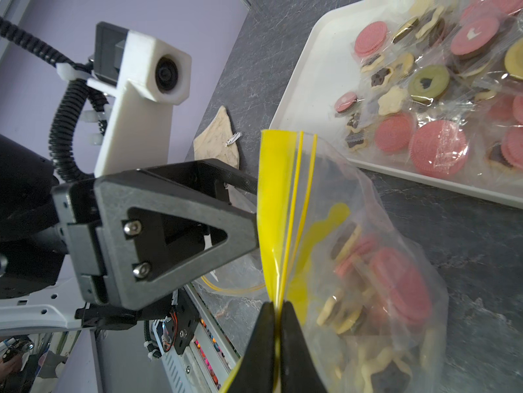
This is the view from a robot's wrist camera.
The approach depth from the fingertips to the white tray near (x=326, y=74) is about 32.9 cm.
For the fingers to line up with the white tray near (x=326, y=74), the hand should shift 8.0 cm to the right.
